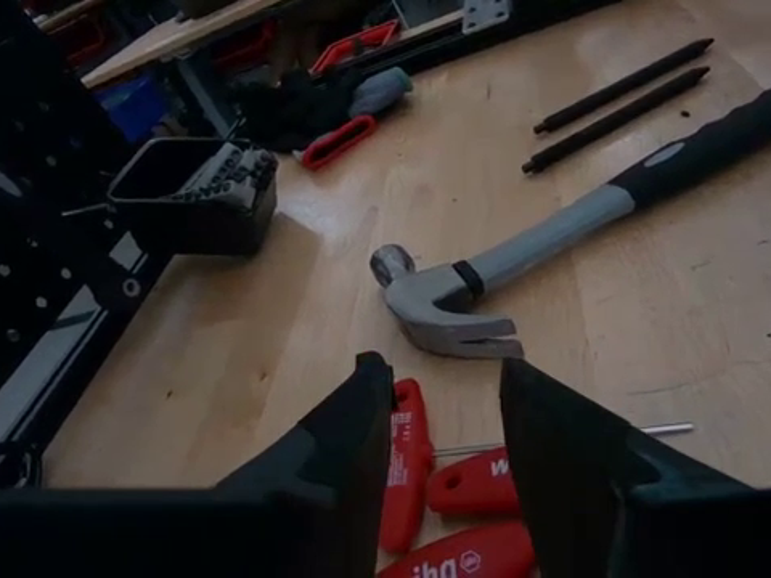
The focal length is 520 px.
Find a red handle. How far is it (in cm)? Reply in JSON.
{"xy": [469, 490], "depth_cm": 19.9}
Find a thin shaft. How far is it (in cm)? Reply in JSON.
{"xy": [670, 427], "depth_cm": 19.7}
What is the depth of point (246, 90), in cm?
60.9
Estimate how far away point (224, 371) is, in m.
0.327
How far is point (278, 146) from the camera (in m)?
0.562
